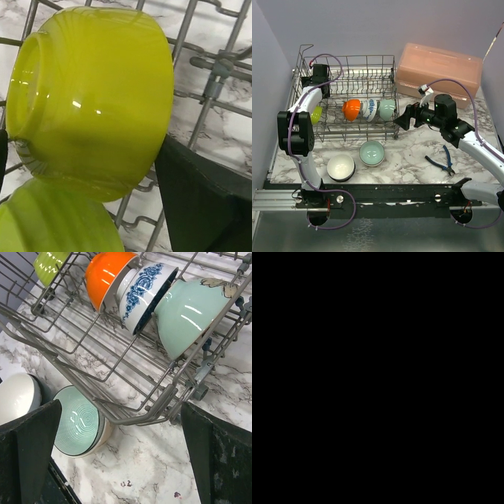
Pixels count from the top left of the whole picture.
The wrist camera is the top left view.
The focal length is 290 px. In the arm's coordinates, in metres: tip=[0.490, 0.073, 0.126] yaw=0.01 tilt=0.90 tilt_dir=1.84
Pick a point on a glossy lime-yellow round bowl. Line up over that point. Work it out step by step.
Glossy lime-yellow round bowl: pixel (91, 97)
Spot straight below the gripper: (79, 137)
Offset right in the image: about 0.015 m
Offset up in the image: about 0.020 m
Image right, in the arm's axes = (cos(yaw), sin(yaw)) = (cos(0.01), sin(0.01)) = (1.000, 0.010)
Image up, in the arm's axes = (-sin(yaw), cos(yaw)) = (-0.010, 1.000)
Move = offset right * image right + offset up * image up = 0.015 * (1.000, 0.010) + 0.020 * (-0.010, 1.000) = (0.015, 0.020) m
New position = tip + move = (0.490, 0.073) + (0.015, 0.020) = (0.505, 0.093) m
Length of the move = sqrt(0.015^2 + 0.020^2) = 0.025 m
Lined up to begin with (within 0.02 m)? 0.025 >= 0.02, so no
